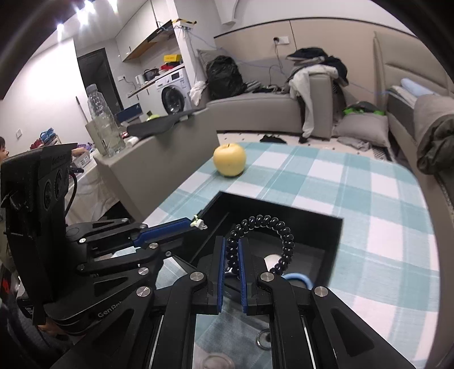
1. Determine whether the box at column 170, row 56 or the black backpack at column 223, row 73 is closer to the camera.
the black backpack
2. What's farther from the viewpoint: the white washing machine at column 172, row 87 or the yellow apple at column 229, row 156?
the white washing machine
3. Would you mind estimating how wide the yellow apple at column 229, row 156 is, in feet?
0.2ft
